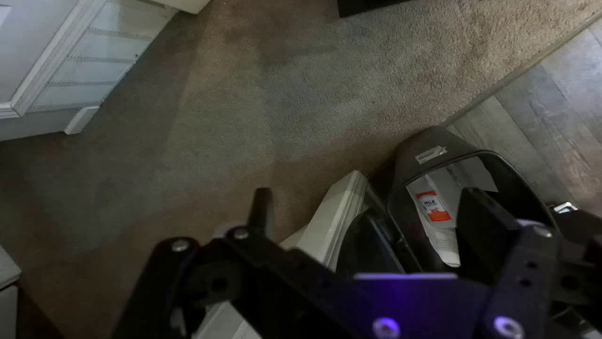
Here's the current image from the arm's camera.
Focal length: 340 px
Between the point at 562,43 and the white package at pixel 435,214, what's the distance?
66.5 cm
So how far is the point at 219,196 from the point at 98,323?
108.4 cm
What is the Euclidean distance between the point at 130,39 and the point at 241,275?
141.0 cm
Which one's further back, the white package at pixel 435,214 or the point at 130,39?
the point at 130,39
